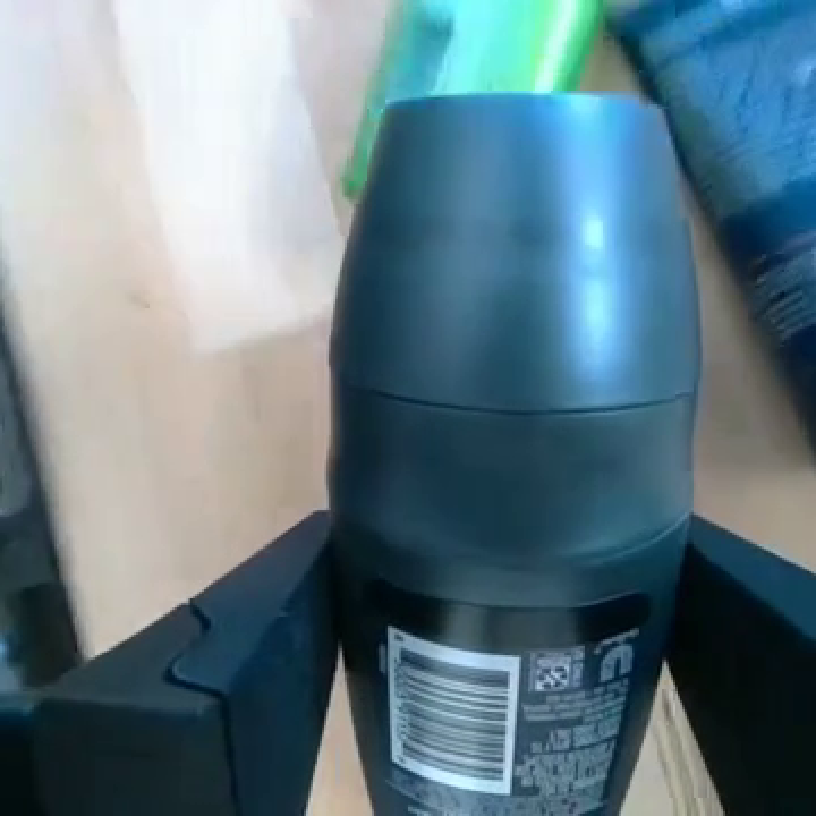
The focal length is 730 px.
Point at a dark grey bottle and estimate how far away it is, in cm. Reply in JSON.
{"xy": [515, 388], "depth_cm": 6.9}
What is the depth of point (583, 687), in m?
0.079
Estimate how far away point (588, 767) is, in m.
0.084
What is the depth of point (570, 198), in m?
0.068
